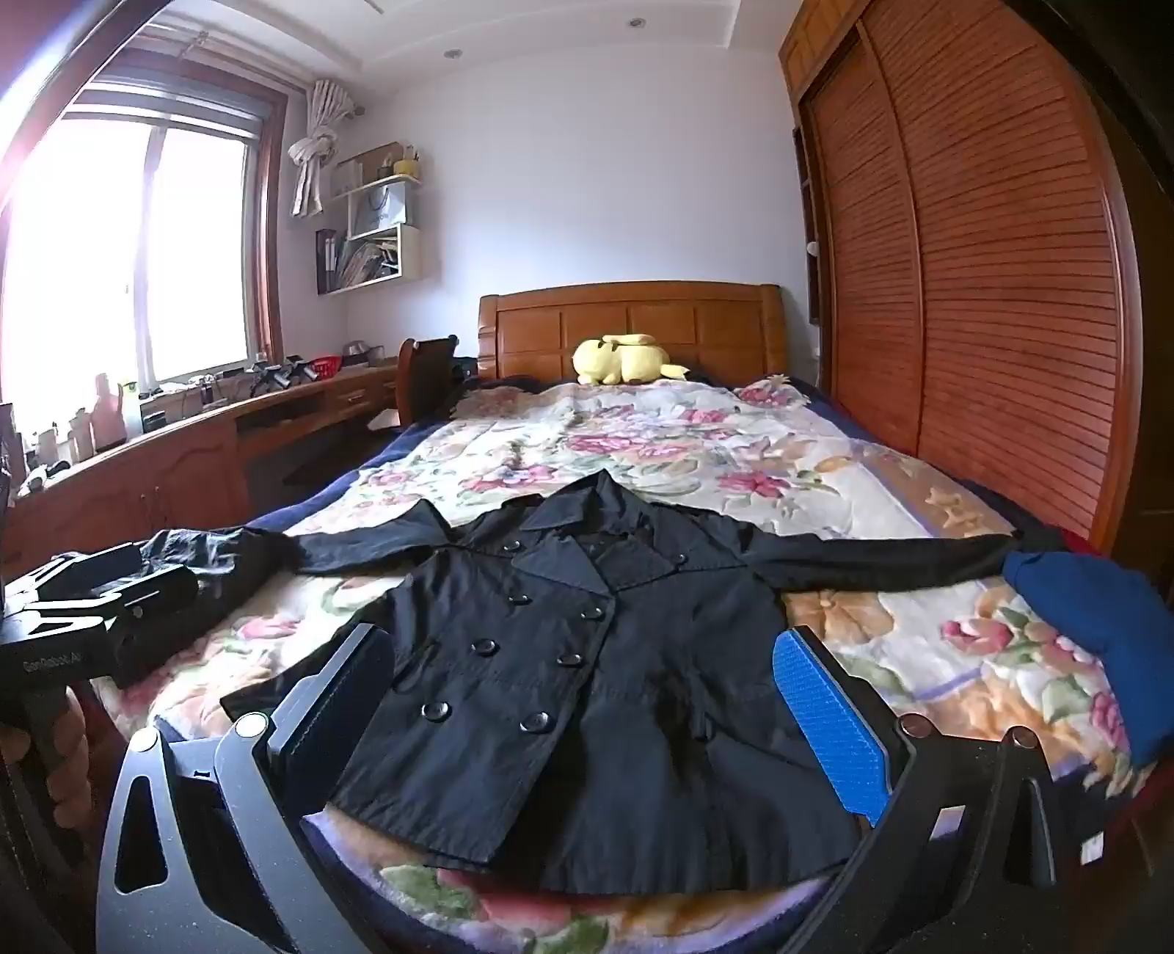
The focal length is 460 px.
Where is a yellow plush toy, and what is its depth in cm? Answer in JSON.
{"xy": [633, 359], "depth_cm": 169.5}
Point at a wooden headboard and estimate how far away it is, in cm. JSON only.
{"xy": [719, 329], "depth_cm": 183.4}
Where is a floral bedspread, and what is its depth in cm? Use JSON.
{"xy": [963, 654], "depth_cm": 32.5}
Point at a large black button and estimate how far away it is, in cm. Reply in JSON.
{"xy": [536, 723], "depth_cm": 31.5}
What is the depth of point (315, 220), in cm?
167.3
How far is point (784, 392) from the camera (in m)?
1.560
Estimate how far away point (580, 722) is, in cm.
31.9
